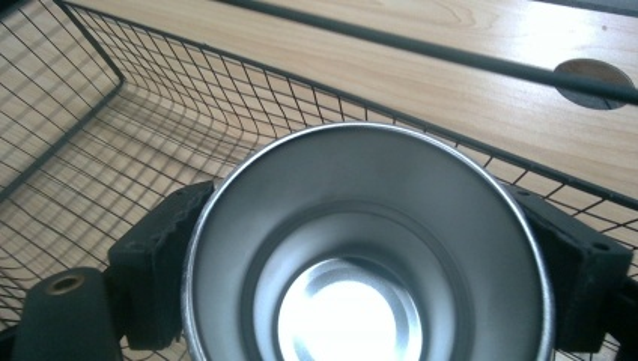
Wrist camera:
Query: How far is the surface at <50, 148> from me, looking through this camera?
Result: Approximately 23.8 cm
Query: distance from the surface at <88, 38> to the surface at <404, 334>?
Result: Approximately 27.2 cm
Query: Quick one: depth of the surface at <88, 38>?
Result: Approximately 22.9 cm
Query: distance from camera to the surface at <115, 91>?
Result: Approximately 26.5 cm
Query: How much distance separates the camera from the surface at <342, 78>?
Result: Approximately 25.3 cm
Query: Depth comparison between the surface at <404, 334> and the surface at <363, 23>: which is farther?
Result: The surface at <363, 23>
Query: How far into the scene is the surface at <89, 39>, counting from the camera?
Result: Approximately 22.9 cm
